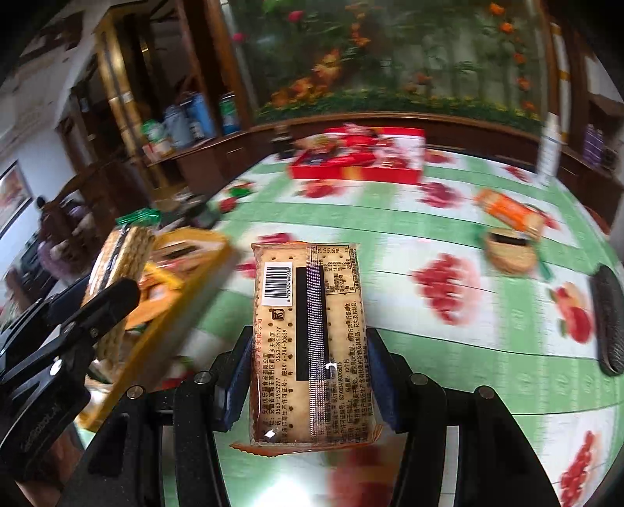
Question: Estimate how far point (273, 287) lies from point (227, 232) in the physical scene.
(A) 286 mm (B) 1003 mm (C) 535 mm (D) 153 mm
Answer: A

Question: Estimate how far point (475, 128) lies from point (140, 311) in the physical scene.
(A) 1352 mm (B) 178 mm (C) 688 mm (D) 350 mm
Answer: A

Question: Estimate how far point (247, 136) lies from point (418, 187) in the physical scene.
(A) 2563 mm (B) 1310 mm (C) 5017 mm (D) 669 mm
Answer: B

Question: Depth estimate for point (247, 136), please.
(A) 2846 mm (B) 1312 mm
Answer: B

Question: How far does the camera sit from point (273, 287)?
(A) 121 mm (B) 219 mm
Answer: A

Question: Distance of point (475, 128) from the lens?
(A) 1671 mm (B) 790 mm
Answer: B

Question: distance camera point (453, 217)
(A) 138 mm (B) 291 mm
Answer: B

